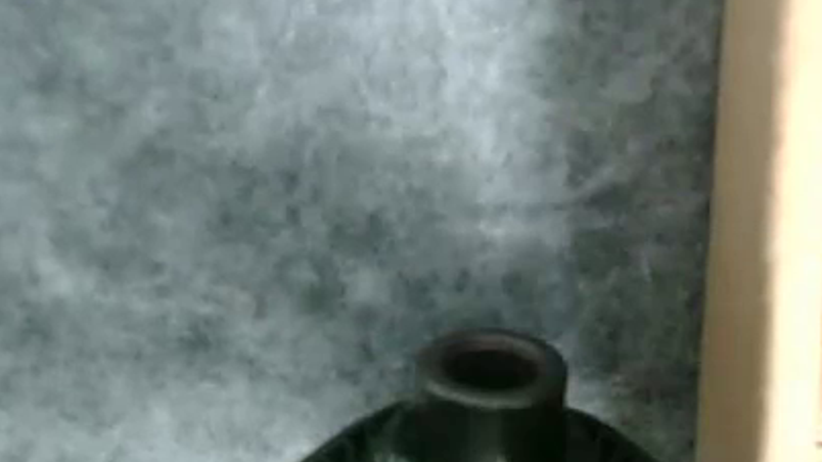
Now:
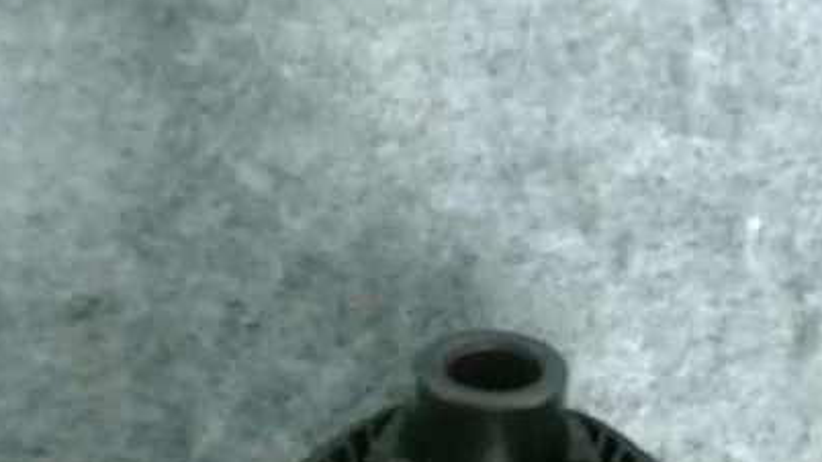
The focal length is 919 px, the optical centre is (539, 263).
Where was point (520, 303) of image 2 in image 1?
[111, 16]
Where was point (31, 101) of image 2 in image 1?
out of view
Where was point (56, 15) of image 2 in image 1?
out of view
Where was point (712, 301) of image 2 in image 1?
out of view
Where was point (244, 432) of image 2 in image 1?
out of view
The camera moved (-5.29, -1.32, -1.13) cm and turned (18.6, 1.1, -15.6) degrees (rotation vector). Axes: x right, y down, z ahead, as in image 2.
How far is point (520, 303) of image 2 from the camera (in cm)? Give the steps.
Match in image 1: (111, 16)
Lens distortion: small
With the camera's turn undone = (111, 16) rotated by (-18.6, -1.1, 15.6) degrees = (151, 213)
Shift in x = 151 - 520 = -369 px
Pixels from centre = 151 - 539 = -388 px
Depth = (focal length * move right - pixels from centre * move ahead) / shift = (919 * (-5.29) - (-388) * (-1.13)) / (-369) = (-4861.51 - 438.44) / (-369) = -5299.95 / (-369) = 14.4 cm
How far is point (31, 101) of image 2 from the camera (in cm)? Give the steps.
Match in image 1: out of view, so can't triangulate
Depth by eye ≈ 15.3 cm
